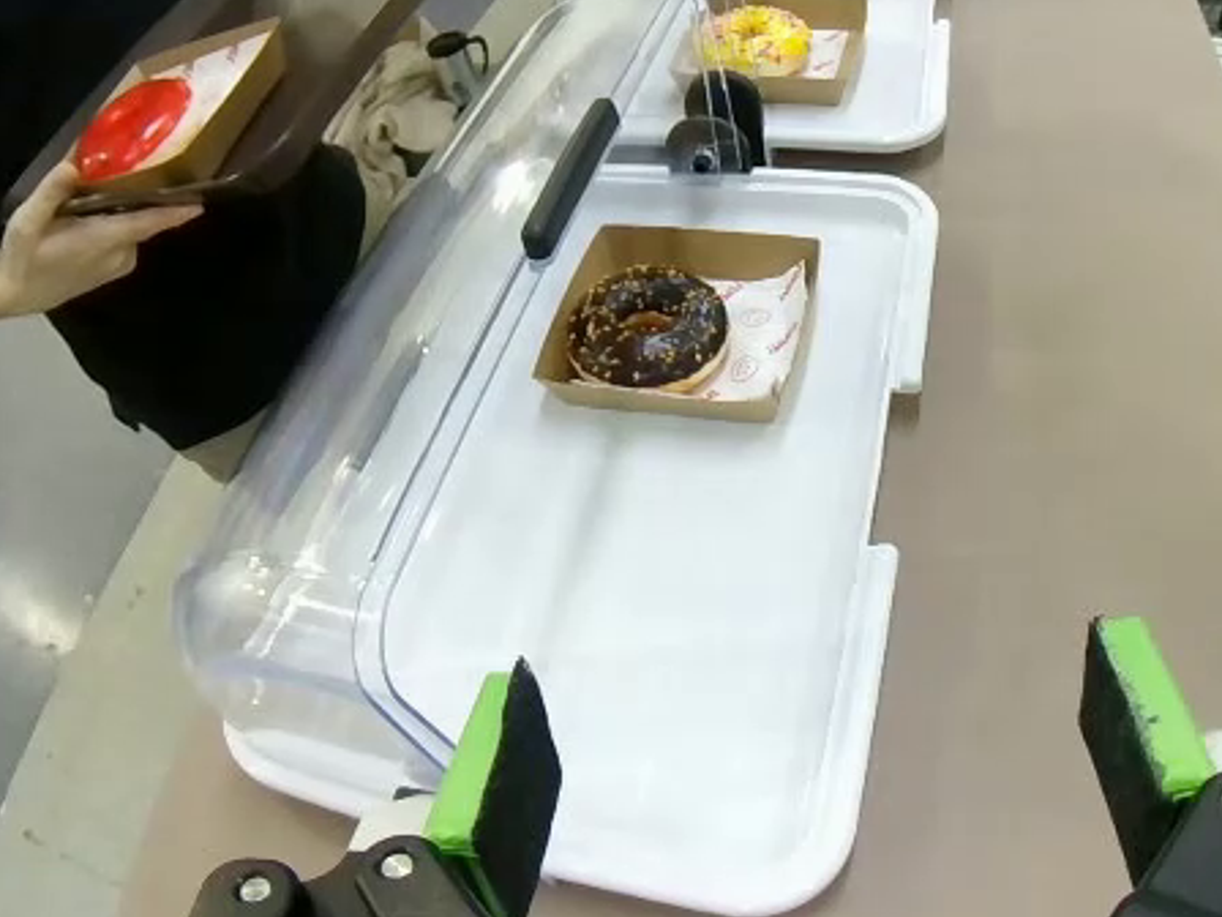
Q: how wide would u say the chocolate donut is
Answer in millimetres.
A: 92 mm
Q: camera to the chocolate donut distance pls
Answer in millimetres.
A: 558 mm
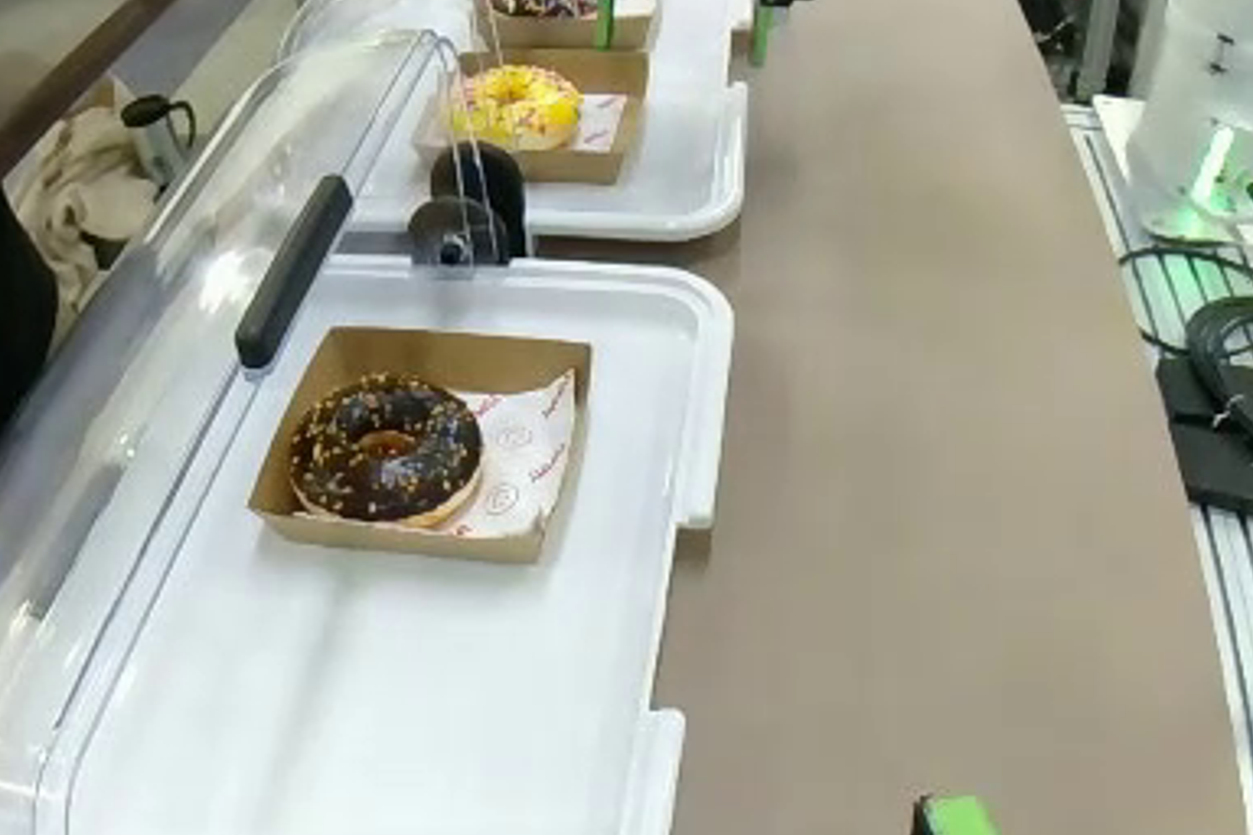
Q: camera to the chocolate donut distance pls
Answer in millimetres.
A: 561 mm
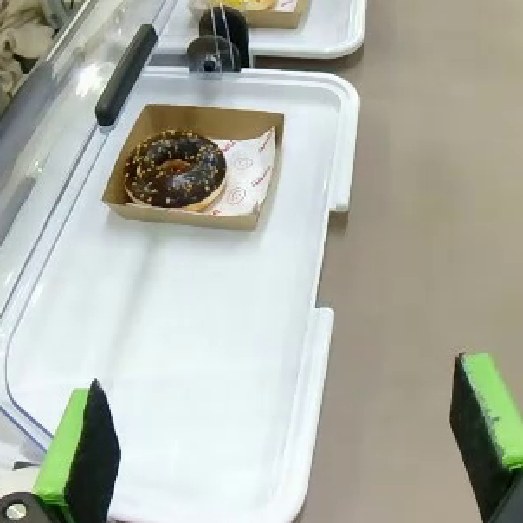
Q: camera to the chocolate donut distance pls
Answer in millimetres.
A: 561 mm
